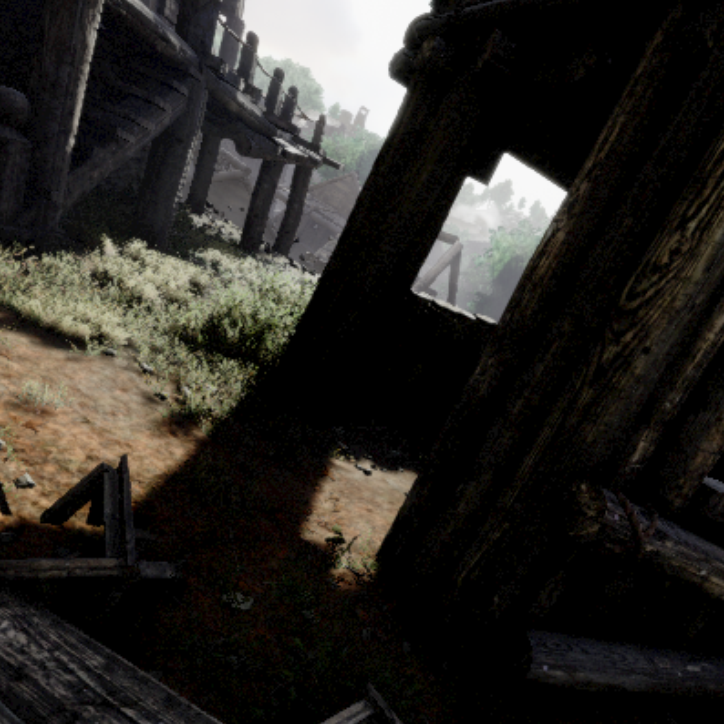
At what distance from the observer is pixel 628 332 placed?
2223mm

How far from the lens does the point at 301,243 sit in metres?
46.0

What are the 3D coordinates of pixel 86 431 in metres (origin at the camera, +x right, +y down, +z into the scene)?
(-1.43, 0.38, 3.04)

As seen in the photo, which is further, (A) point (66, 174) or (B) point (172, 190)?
(B) point (172, 190)

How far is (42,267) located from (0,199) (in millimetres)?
618

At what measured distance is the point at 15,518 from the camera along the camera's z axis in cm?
221

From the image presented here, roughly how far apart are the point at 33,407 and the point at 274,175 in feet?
33.6

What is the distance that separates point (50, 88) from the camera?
5436mm

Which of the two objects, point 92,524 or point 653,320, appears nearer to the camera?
point 653,320

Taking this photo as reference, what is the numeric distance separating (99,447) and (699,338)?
2764mm

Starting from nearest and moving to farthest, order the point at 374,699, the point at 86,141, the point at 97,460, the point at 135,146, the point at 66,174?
the point at 374,699
the point at 97,460
the point at 66,174
the point at 86,141
the point at 135,146

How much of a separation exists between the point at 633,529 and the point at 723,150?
139 cm

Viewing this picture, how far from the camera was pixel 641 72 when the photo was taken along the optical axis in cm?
262

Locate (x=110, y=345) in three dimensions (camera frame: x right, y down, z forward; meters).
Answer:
(-1.75, -0.08, 4.15)

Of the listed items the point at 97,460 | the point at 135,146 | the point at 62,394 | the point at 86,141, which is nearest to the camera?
the point at 97,460

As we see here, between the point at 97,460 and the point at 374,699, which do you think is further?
the point at 97,460

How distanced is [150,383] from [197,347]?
3.53ft

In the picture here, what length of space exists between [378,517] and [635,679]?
5.29 ft

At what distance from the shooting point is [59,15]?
531cm

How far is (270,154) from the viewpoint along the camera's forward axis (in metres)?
11.1

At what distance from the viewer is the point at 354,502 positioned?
11.6ft

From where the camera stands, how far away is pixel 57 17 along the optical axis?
531cm

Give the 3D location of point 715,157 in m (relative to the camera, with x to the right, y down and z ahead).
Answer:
(1.26, -0.71, 2.15)
